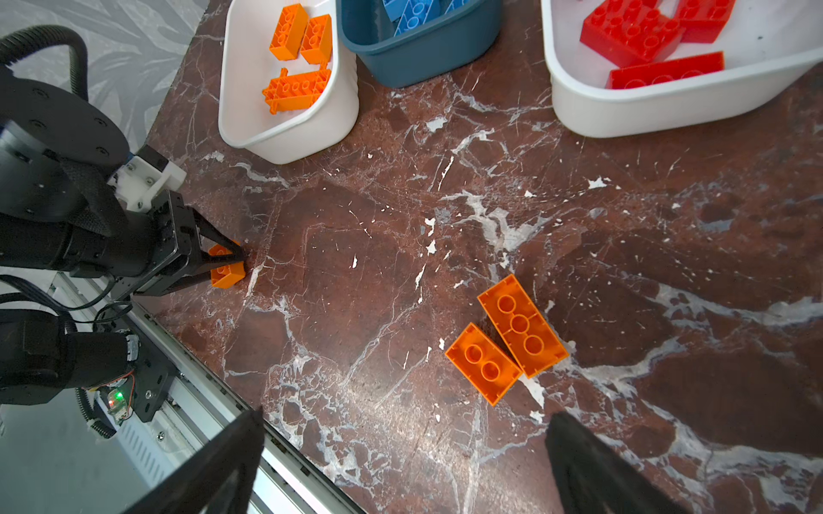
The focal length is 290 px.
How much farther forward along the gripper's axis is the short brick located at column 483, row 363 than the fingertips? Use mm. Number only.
97
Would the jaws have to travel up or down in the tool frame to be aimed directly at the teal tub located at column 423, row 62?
up
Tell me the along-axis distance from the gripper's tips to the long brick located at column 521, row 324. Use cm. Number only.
10.8
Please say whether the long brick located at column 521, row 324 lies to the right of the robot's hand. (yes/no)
yes
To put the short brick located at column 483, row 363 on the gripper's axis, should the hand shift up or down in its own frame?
down
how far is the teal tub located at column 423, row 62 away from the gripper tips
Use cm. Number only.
30.1
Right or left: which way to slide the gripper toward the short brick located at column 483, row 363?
right
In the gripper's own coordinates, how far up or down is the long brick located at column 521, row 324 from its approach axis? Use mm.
50 down
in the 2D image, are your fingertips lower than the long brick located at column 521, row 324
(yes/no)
yes
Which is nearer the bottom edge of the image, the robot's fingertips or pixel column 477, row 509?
pixel column 477, row 509
